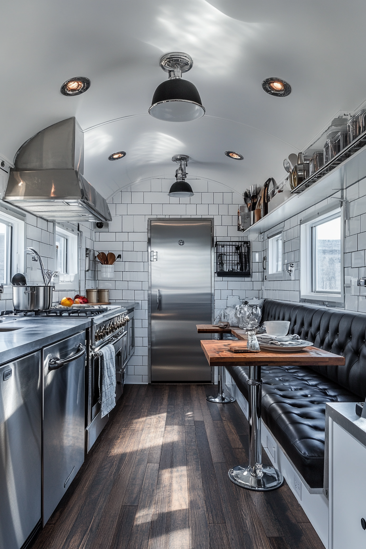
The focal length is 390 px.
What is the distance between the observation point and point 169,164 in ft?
15.1

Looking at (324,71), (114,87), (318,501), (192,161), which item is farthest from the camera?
(192,161)

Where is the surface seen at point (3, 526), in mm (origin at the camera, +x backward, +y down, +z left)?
(-1293, 838, 598)

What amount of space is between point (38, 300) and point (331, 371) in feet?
6.65

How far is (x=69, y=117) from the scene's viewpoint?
9.37 ft

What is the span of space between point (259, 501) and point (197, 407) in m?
1.82

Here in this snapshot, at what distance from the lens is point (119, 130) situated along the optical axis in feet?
11.2

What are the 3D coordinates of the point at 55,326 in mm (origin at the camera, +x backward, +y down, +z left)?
(-2043, 275, 668)

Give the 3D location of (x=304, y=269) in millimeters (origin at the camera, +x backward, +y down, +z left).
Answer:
(-3488, -42, -1085)

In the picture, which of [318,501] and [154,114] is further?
[154,114]

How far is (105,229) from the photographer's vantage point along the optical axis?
501cm

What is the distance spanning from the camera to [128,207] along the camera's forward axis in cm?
503

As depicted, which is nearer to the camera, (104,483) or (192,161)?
(104,483)

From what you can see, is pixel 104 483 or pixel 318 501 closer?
pixel 318 501

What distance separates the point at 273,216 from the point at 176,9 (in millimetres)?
2129

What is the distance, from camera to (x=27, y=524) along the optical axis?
4.90 ft

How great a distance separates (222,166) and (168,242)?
119 cm

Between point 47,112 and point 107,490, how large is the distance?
8.03 ft

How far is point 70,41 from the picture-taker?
209cm

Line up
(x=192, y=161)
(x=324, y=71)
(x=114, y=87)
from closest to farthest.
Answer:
(x=324, y=71) < (x=114, y=87) < (x=192, y=161)

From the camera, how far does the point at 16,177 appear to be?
9.12ft

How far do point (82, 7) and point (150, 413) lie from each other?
317 centimetres

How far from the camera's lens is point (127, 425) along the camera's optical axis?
3.34m
